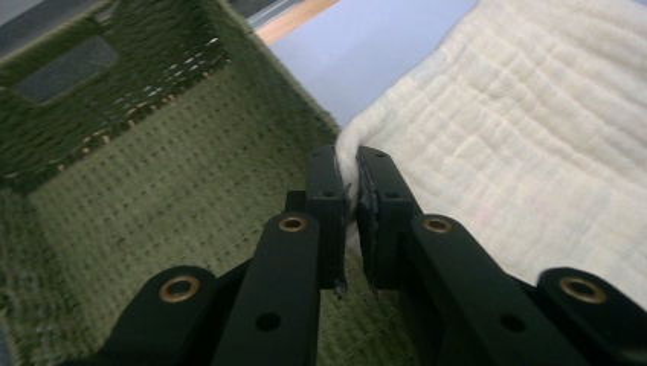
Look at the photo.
> What distance separates the spot at [412, 264] from the camera?
1) 0.08 metres
2) 0.04 metres
1
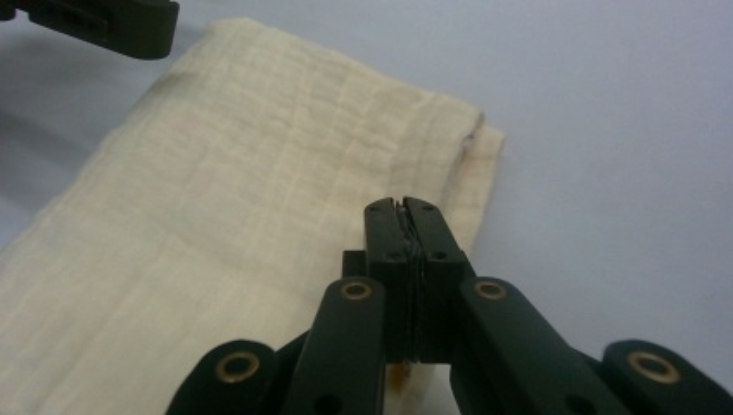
> What distance separates the cloth at [216, 199] from the camera?
1) 0.28 metres
2) 1.09 metres
3) 0.14 metres
4) 0.55 metres
3
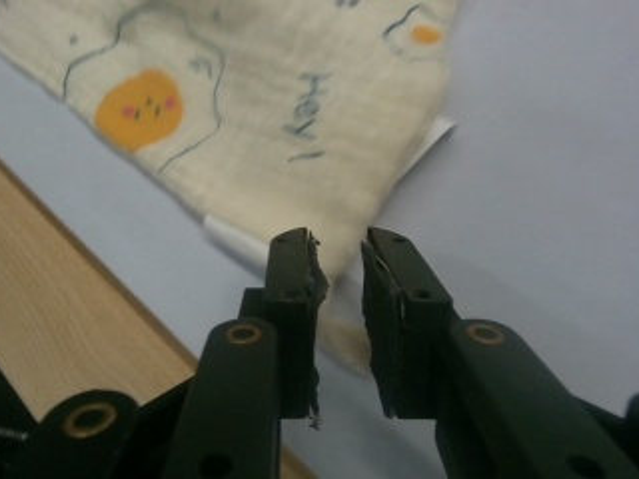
> What distance separates the cloth at [278, 90] from the camera?
1) 0.12 metres
2) 0.05 metres
3) 0.17 metres
4) 0.08 metres
3
